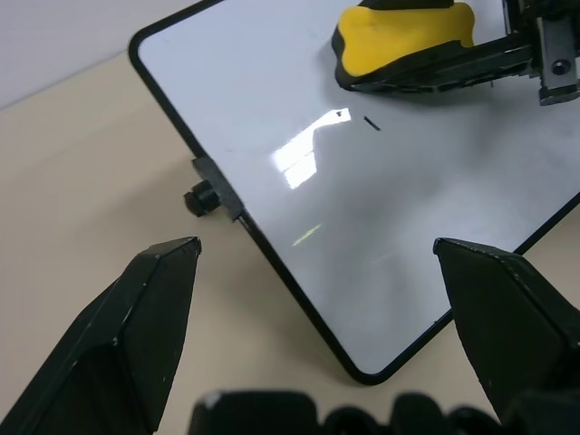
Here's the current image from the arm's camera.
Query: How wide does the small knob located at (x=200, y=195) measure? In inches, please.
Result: 0.5 in
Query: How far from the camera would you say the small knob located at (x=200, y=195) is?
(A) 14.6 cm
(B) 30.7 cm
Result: (A)
